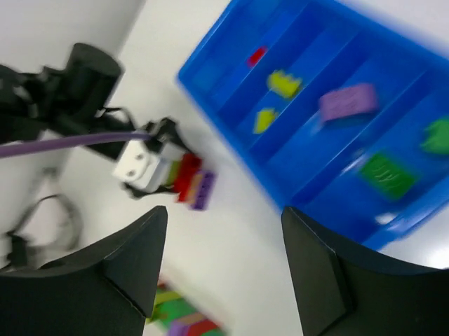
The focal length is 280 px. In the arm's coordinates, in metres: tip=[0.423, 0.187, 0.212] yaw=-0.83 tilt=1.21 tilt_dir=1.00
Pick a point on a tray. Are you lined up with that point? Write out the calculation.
Tray: at (231, 105)
Spot straight below the gripper: (332, 231)
Error right in the picture ~ -0.106 m
Error up in the picture ~ 0.176 m
Picture right, in the arm's axes = (cos(yaw), sin(yaw)) = (cos(-0.83), sin(-0.83)) = (0.675, -0.738)
Picture up, in the arm's axes = (-sin(yaw), cos(yaw)) = (0.738, 0.675)
Move = error right * picture right + error up * picture up = -0.106 * (0.675, -0.738) + 0.176 * (0.738, 0.675) = (0.058, 0.197) m
Target = tip + move = (0.423, 0.187) + (0.058, 0.197) = (0.481, 0.384) m
Length of the move = sqrt(0.058**2 + 0.197**2) = 0.205 m
Lined up (within 0.02 m)? 0.205 >= 0.02, so no
